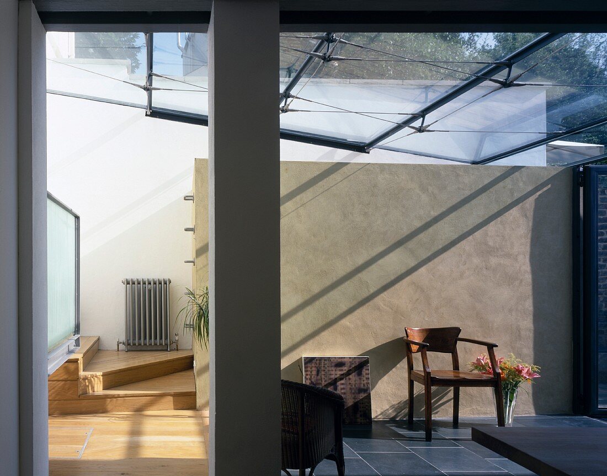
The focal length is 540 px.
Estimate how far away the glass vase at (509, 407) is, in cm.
499.6
